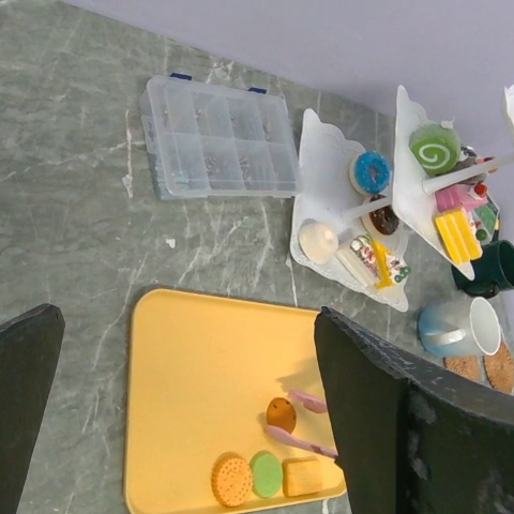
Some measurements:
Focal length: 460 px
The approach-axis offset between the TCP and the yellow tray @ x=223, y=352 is 0.16 m.
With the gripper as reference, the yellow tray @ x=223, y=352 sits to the right.
